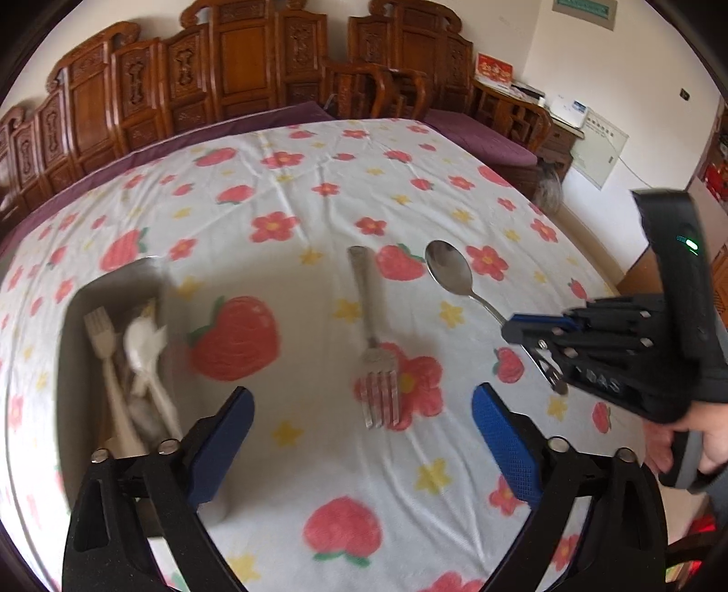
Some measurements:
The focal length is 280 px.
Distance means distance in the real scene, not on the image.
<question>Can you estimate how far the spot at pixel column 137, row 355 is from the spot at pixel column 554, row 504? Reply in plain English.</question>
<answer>The vector from the spot at pixel column 554, row 504 to the spot at pixel column 137, row 355 has a length of 0.242 m.</answer>
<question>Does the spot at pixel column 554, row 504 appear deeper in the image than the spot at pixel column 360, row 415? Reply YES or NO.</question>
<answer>NO.</answer>
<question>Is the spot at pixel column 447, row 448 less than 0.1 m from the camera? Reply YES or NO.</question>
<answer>NO.</answer>
